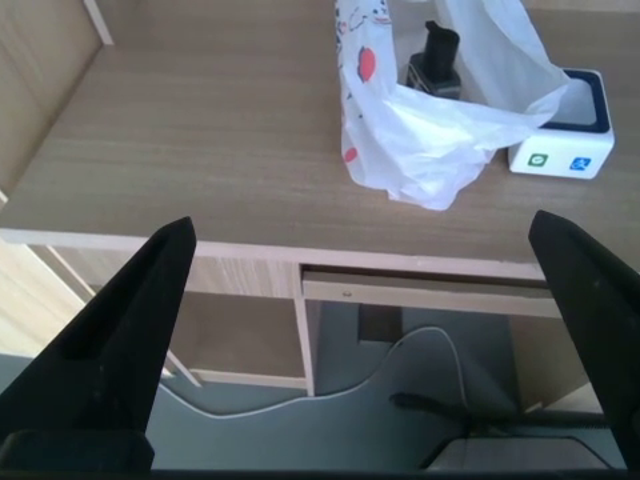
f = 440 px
Of the shopping bag at (439, 60) and the spot at pixel (102, 275), the one farther from the camera is the spot at pixel (102, 275).
Of the spot at pixel (323, 386) and the spot at pixel (92, 384), the one farther from the camera is the spot at pixel (323, 386).
Of the spot at pixel (119, 167) and the spot at pixel (299, 442), the one farther from the camera is the spot at pixel (299, 442).
The spot at pixel (614, 190) lies at roughly forty-nine centimetres from the camera.
The camera sees the spot at pixel (490, 216) at a depth of forty-six centimetres.
A straight line from the shopping bag at (439, 60) to the spot at pixel (490, 216) would be sixteen centimetres long.
